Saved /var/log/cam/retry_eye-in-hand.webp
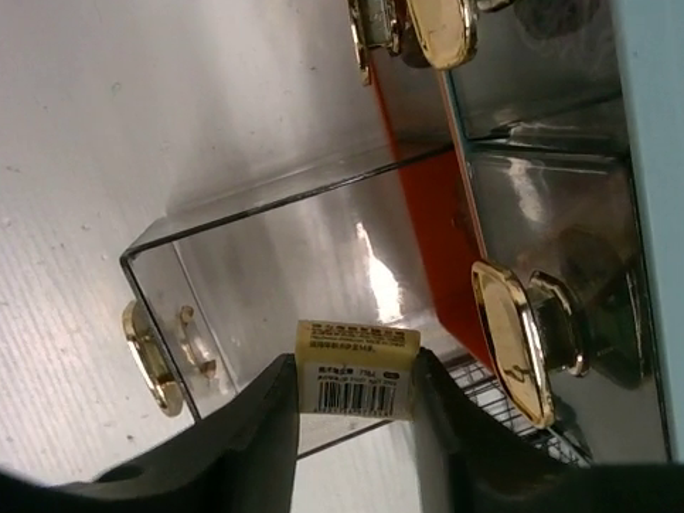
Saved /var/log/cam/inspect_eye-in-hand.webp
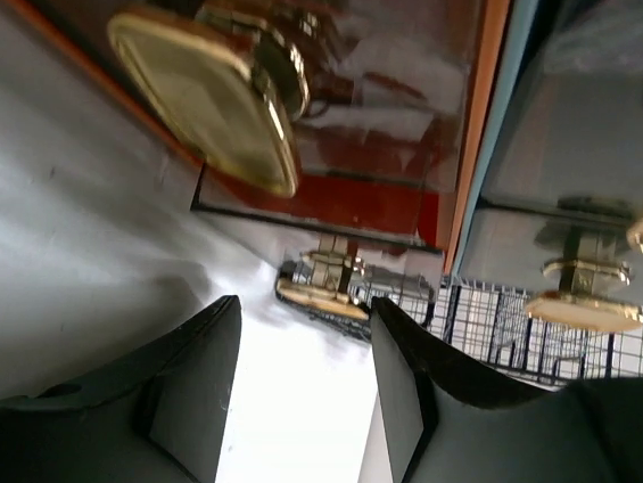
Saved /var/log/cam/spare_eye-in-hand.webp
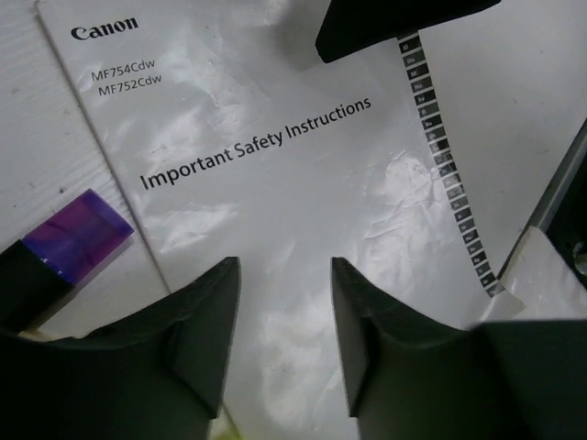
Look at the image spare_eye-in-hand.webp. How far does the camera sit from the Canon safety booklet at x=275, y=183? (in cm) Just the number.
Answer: 20.1
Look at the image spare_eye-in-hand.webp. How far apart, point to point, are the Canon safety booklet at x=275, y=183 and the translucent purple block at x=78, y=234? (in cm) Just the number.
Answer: 9.9
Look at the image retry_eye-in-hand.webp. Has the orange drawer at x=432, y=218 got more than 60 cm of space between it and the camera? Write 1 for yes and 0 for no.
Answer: 0
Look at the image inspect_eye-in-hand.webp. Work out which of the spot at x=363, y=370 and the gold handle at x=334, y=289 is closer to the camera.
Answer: gold handle at x=334, y=289
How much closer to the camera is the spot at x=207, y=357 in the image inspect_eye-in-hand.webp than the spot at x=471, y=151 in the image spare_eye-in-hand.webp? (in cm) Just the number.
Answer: 17.1
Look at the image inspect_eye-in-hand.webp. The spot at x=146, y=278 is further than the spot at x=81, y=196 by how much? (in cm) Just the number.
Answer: 2.5
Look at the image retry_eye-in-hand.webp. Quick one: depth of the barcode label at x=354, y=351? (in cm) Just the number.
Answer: 13.9
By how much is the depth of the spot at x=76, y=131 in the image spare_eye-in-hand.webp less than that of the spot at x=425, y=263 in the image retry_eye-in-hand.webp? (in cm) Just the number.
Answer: 7.0
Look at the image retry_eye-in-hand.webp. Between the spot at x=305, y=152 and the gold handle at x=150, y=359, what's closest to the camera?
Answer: gold handle at x=150, y=359
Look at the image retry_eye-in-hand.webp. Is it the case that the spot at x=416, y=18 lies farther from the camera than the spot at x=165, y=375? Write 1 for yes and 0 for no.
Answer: 0
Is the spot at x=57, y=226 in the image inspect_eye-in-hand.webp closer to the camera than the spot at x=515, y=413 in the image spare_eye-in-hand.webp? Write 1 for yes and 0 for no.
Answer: 0
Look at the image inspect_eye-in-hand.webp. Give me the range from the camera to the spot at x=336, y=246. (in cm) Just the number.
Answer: 13.0
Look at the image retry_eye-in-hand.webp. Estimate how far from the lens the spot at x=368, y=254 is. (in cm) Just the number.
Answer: 23.2
